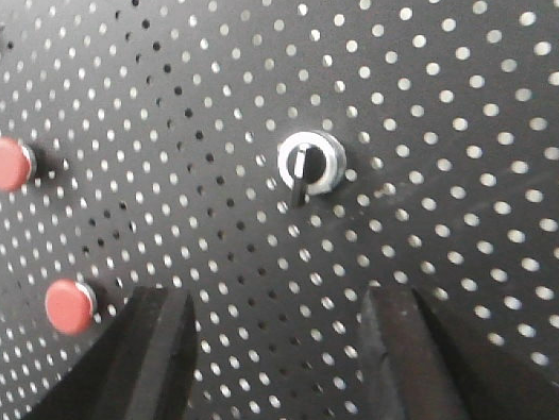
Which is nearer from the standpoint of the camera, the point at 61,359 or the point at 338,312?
the point at 338,312

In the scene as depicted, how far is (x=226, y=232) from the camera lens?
0.336 metres

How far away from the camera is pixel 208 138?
0.332 metres

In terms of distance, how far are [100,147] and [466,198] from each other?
23.7cm

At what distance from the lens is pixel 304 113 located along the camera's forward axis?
29.9 cm

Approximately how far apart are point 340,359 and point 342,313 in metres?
0.030

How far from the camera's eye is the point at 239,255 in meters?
0.336

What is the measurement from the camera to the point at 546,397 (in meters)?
0.073

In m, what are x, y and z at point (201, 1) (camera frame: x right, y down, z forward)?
(-0.047, -0.127, 0.314)

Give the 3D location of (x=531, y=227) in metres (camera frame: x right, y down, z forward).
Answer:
(0.126, 0.008, 0.266)

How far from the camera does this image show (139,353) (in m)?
0.091

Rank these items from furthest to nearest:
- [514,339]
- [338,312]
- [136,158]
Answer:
[136,158] > [338,312] > [514,339]

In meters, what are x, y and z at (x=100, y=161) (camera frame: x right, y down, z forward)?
(-0.123, -0.034, 0.359)

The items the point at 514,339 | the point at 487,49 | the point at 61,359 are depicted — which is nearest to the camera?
the point at 487,49

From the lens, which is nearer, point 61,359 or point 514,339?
point 514,339

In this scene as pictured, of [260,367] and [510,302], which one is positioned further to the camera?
[260,367]

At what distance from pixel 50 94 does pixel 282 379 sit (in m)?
0.249

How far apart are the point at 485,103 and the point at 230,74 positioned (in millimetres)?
147

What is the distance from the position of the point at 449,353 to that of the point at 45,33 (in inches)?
14.14

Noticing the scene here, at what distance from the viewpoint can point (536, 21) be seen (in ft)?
0.805

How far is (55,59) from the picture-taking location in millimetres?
359

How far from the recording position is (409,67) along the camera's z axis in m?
0.272

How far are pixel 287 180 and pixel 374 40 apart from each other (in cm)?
8.8
